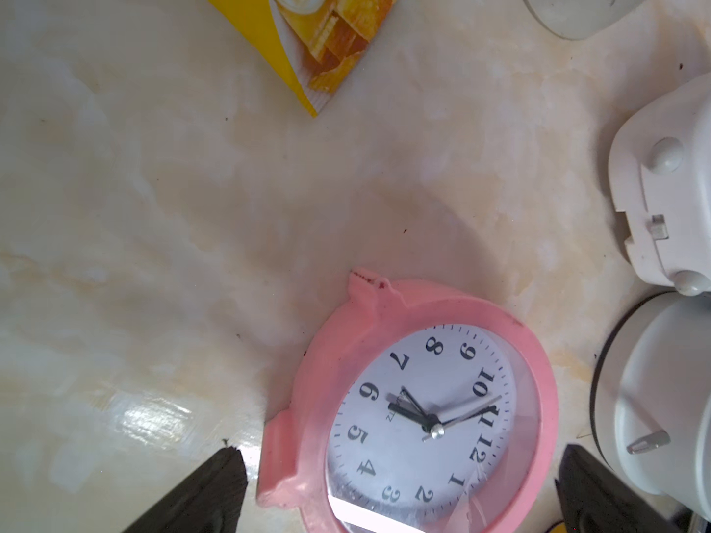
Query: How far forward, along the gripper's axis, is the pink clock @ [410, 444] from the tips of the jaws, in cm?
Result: Around 2.0 cm.
